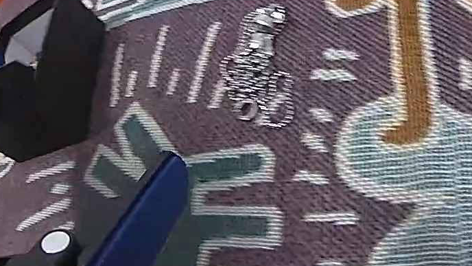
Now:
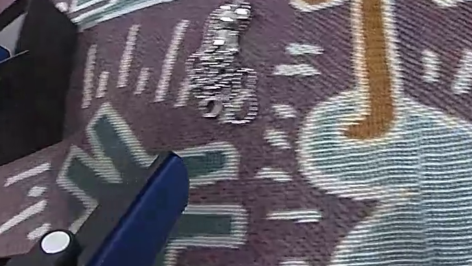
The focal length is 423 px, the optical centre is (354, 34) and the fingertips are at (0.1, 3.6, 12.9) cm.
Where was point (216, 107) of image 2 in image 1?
[251, 110]
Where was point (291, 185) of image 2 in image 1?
[328, 188]
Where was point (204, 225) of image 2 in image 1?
[239, 226]
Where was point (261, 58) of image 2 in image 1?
[296, 63]
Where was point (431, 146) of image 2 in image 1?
[467, 151]
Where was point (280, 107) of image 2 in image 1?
[317, 111]
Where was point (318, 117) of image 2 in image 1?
[356, 121]
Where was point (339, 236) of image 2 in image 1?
[377, 238]
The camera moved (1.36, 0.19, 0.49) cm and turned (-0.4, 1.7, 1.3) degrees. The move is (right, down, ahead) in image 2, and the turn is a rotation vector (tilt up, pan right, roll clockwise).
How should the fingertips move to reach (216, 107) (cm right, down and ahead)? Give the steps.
Match in image 1: (251, 110)
Lens distortion: too large to triangulate
Depth by eye ≈ 22.9 cm
Right of the camera ≈ -7.9 cm
Down from the camera ≈ 4.2 cm
Offset = (right, down, depth) − fingertips = (-7.9, 4.2, 22.9) − (0.1, 3.6, 12.9) = (-8.0, 0.6, 10.0) cm
Between the fingers? no
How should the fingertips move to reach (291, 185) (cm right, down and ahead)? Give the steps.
Match in image 1: (328, 188)
Lens distortion: too large to triangulate
Depth by eye ≈ 19.1 cm
Right of the camera ≈ -3.0 cm
Down from the camera ≈ 7.2 cm
Offset = (right, down, depth) − fingertips = (-3.0, 7.2, 19.1) − (0.1, 3.6, 12.9) = (-3.1, 3.6, 6.2) cm
Between the fingers? no
